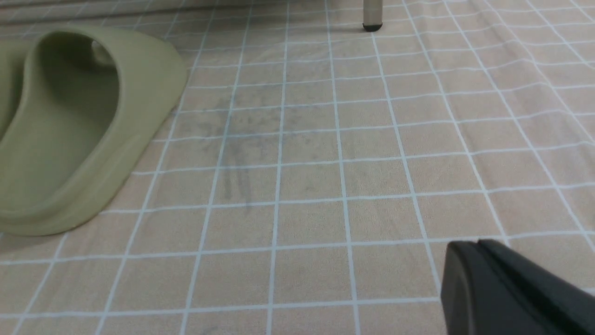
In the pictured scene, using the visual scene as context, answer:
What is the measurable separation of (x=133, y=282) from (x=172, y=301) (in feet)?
0.103

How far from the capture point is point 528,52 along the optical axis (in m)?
0.417

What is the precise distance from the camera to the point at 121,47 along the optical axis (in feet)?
1.132

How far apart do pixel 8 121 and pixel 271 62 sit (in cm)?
23.9

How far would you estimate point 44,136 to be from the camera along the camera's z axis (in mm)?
329

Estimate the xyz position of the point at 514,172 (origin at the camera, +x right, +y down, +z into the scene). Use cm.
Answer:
(15.1, -0.2, 30.7)

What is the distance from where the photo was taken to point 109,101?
1.247ft

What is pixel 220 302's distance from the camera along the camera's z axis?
251mm

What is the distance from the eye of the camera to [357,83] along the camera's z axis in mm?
404

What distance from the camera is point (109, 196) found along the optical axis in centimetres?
31.0

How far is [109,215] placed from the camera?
0.306 metres

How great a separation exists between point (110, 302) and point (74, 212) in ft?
0.242

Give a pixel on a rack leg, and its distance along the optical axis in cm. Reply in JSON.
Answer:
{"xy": [372, 18], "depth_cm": 46.6}

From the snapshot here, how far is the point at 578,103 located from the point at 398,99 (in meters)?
0.148

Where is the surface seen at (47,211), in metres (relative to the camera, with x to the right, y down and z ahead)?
(-0.171, 0.024, 0.280)

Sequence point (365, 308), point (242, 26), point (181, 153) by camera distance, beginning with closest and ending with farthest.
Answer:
1. point (365, 308)
2. point (181, 153)
3. point (242, 26)

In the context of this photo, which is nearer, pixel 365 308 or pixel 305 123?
pixel 365 308

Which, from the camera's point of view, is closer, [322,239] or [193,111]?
[322,239]
